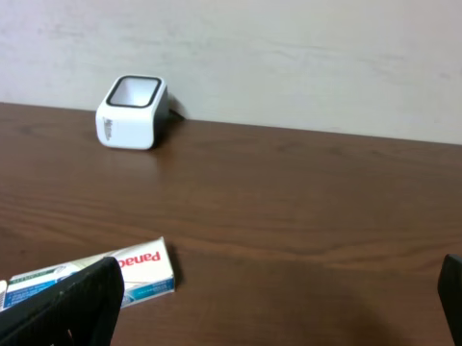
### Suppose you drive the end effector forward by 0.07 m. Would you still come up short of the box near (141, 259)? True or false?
true

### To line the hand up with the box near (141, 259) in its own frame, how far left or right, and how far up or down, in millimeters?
118 mm left, then 109 mm down

